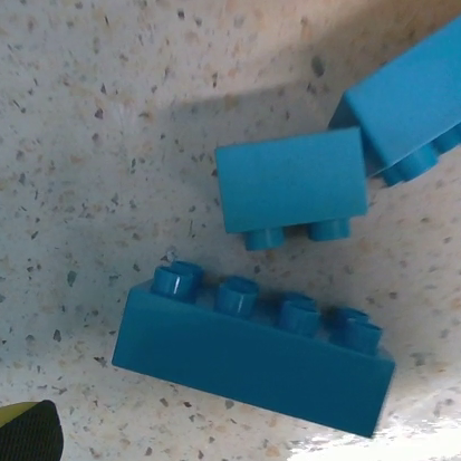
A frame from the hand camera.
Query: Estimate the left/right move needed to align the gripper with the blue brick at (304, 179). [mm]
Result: right 8
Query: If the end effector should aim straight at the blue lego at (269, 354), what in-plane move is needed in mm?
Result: right 0; up 11
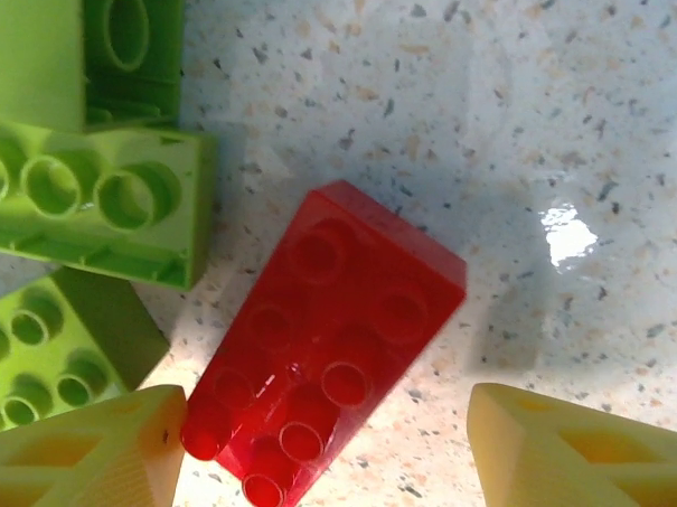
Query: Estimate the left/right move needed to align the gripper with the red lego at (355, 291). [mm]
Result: right 5
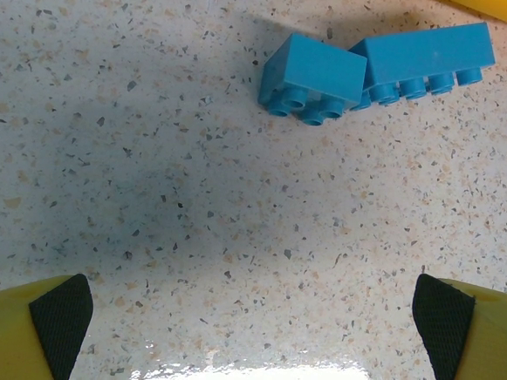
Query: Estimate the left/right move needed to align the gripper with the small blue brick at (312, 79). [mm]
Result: right 21
